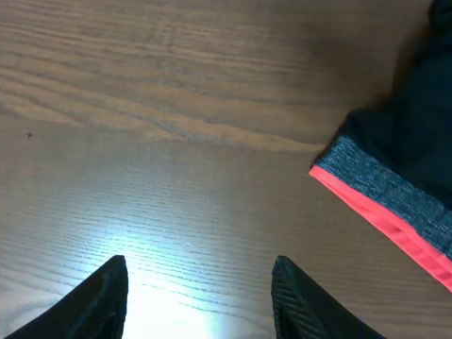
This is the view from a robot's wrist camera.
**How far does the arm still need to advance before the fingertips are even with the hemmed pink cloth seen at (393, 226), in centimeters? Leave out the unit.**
16.6

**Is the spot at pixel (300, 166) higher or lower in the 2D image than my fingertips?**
Higher

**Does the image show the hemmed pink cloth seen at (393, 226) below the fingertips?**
No

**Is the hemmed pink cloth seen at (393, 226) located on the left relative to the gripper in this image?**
No

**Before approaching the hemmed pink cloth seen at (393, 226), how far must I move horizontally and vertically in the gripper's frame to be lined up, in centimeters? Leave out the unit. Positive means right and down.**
[18.0, 9.7]

